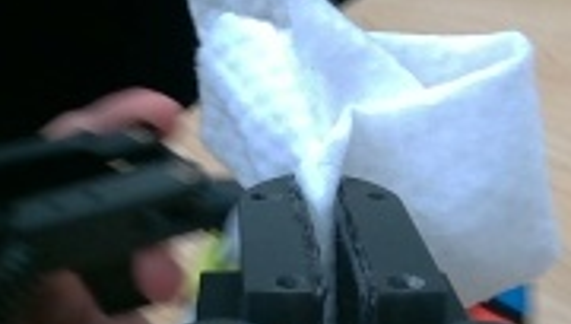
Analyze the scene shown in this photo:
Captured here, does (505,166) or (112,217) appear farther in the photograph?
(112,217)

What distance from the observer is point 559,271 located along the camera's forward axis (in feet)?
0.95

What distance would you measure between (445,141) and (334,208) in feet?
0.10

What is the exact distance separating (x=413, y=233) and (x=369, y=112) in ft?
0.12

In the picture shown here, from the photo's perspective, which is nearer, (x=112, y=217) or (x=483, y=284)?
(x=483, y=284)

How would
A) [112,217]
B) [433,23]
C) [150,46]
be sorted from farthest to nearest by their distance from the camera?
[150,46] → [433,23] → [112,217]

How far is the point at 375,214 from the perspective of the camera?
0.301 feet

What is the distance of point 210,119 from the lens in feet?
0.49

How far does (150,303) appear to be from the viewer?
0.19m

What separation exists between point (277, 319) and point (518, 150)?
0.225 ft

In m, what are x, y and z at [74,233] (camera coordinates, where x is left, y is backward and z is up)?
(0.052, -0.168, -0.018)

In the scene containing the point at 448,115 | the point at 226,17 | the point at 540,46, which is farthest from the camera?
the point at 540,46

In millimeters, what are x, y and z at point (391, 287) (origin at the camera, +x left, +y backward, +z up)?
(-12, -76, -14)

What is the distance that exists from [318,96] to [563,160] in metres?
0.25

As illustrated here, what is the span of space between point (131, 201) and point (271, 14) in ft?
0.19

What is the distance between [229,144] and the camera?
14.4cm

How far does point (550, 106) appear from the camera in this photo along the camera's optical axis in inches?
15.01

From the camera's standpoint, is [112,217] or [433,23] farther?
[433,23]

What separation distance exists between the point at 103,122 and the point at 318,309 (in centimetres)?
12.7

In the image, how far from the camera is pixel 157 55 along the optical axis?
3.563ft

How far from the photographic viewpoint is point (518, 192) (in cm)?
13.0

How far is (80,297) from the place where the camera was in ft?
0.65

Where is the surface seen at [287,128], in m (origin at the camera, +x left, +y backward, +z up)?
(0.000, -0.118, 0.006)
